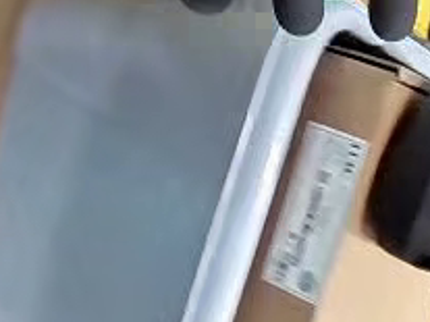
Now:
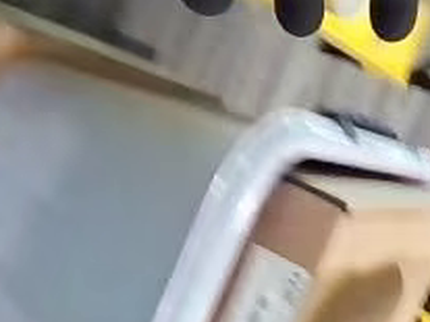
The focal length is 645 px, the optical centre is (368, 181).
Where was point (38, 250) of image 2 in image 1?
[97, 157]
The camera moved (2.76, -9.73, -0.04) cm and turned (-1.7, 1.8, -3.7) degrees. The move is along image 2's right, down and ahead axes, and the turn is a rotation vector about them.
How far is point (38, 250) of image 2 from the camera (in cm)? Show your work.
Same point in image 1: (97, 157)
Lens distortion: small
Corrected for the turn = (97, 157) rotated by (1.7, -1.8, 3.7) degrees = (75, 119)
Shift in y = 119 - 250 = -131 px
Pixels from centre = 119 - 181 = -62 px
Depth = (focal length * move down - pixels from centre * move ahead) / shift = (645 * (-9.73) - (-62) * (-0.04)) / (-131) = (-6275.85 - 2.48) / (-131) = -6278.33 / (-131) = 47.9 cm
